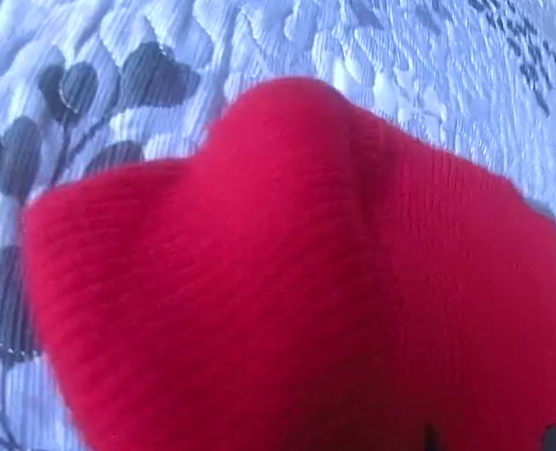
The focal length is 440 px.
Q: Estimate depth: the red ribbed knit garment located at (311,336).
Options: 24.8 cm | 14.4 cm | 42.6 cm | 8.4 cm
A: 8.4 cm
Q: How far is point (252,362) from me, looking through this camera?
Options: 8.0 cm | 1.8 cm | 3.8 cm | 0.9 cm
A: 8.0 cm
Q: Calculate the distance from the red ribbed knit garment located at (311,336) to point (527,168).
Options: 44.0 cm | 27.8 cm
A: 27.8 cm
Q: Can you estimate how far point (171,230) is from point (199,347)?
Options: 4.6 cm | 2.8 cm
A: 2.8 cm
